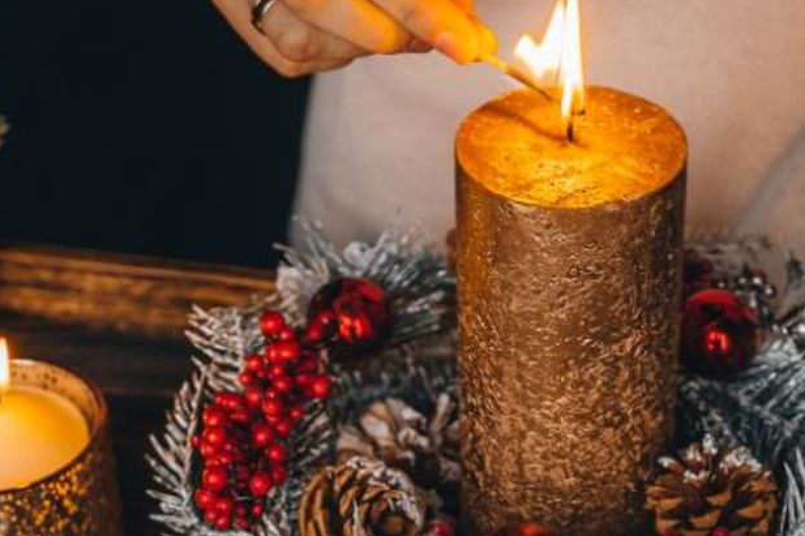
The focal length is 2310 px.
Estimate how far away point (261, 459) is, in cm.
75.2
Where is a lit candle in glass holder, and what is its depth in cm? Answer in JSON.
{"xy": [11, 509], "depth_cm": 72.8}
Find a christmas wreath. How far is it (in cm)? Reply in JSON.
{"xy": [386, 468], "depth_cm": 74.7}
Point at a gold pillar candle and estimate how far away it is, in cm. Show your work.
Location: (565, 308)
Opposite edges: (560, 535), (578, 91)
Size in the image = √((578 - 560)² + (535 - 91)²) = 444 px
Actual size ≈ 12.9 cm
Distance from the camera = focal length × actual size / size in the image = 2310 × 12.9 / 444 = 67.1 cm
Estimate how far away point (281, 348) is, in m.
0.770
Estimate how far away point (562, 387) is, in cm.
68.1
